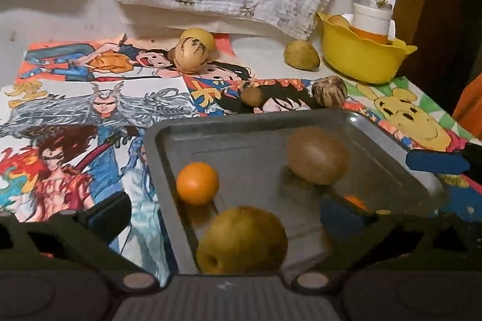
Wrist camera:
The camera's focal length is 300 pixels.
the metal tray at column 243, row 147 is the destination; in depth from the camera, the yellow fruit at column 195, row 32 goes closer
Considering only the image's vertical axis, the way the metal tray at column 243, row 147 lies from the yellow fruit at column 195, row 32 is down.
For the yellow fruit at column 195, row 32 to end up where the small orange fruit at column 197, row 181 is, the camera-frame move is 30 mm right, 196 mm down and 254 mm back.
